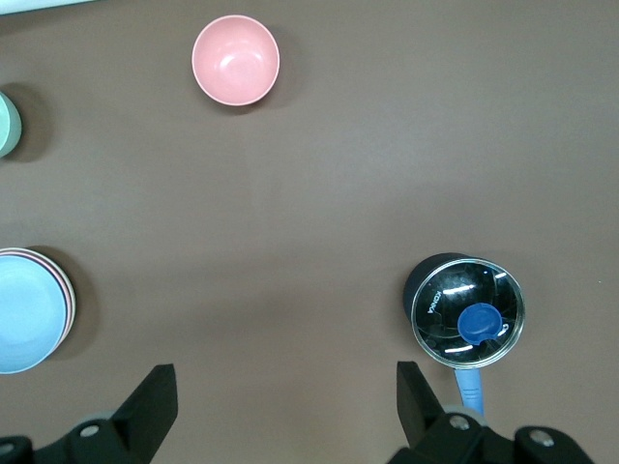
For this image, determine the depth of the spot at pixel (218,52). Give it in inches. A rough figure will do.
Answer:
About 24 inches from the camera.
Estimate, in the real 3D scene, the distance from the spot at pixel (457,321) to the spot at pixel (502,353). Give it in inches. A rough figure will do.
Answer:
I'd say 4 inches.
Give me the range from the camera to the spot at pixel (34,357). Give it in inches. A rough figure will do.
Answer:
Somewhere near 25 inches.
